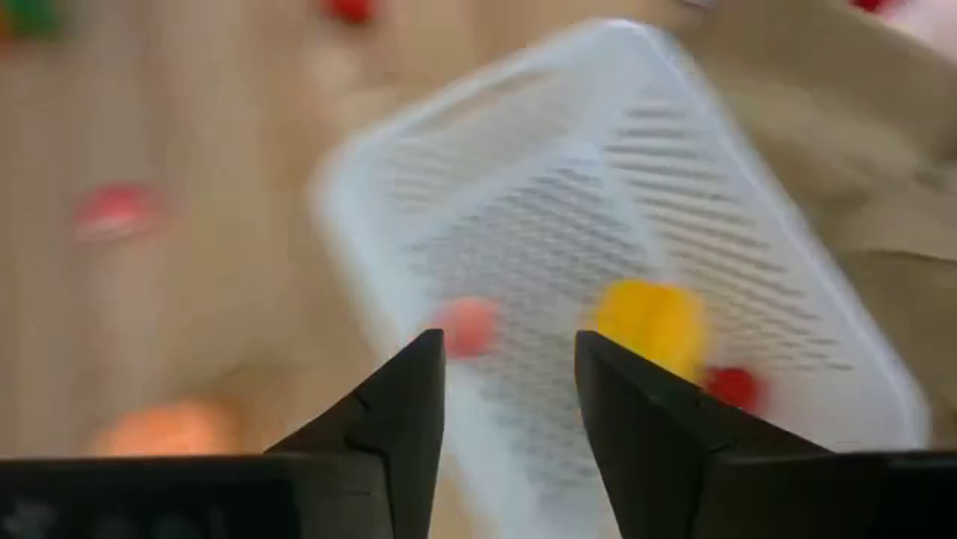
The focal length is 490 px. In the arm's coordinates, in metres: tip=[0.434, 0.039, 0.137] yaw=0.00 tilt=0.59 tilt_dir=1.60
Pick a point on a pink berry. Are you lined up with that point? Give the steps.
Pink berry: at (471, 324)
Spot straight below the gripper: (505, 368)
Offset right in the picture ≈ -0.017 m
Offset up in the picture ≈ 0.021 m
Picture right, in the arm's axes = (cos(yaw), sin(yaw)) = (cos(0.00), sin(0.00)) = (1.000, 0.000)
Picture up, in the arm's axes = (-sin(yaw), cos(yaw)) = (0.000, 1.000)
Move = offset right × picture right + offset up × picture up = -0.017 × (1.000, 0.000) + 0.021 × (0.000, 1.000) = (-0.017, 0.021) m
Goal = tip + move = (0.434, 0.039) + (-0.017, 0.021) = (0.417, 0.060) m
Distance to move = √((-0.017)² + 0.021²) = 0.027 m
Lined up (within 0.02 m)? 0.027 ≥ 0.02, so no
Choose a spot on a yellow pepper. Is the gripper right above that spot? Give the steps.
Yellow pepper: at (651, 322)
Spot straight below the gripper: (505, 368)
Offset right in the picture ≈ 0.065 m
Offset up in the picture ≈ 0.019 m
Picture right, in the arm's axes = (cos(yaw), sin(yaw)) = (cos(0.00), sin(0.00)) = (1.000, 0.000)
Picture up, in the arm's axes = (-sin(yaw), cos(yaw)) = (0.000, 1.000)
Move = offset right × picture right + offset up × picture up = 0.065 × (1.000, 0.000) + 0.019 × (0.000, 1.000) = (0.065, 0.019) m
Goal = tip + move = (0.434, 0.039) + (0.065, 0.019) = (0.499, 0.058) m
Distance to move = √(0.065² + 0.019²) = 0.068 m
Lined up (within 0.02 m)? 0.068 ≥ 0.02, so no
